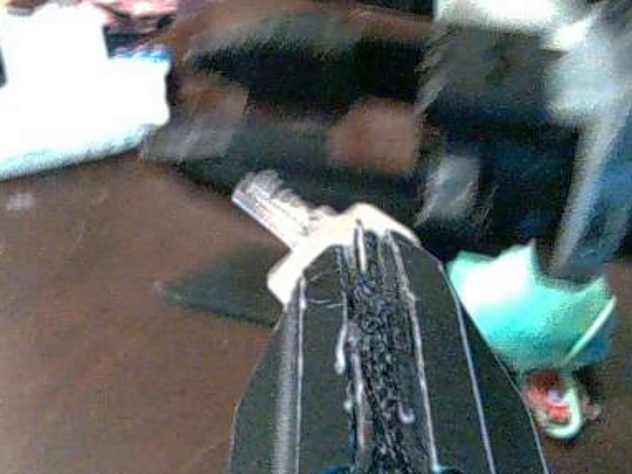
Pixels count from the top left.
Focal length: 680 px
Is the point at (70, 194) more than 700 mm from where the picture was taken? Answer yes or no. -> No
What distance is the point at (278, 423) from the camera at in mm? Leave out the unit. -> 75
From this vantage point, how far off is the point at (542, 398) in mm? Leave out the unit. -> 299
What depth would a depth sensor at the camera report for the point at (362, 296) in mm? Leave out the unit. -> 89
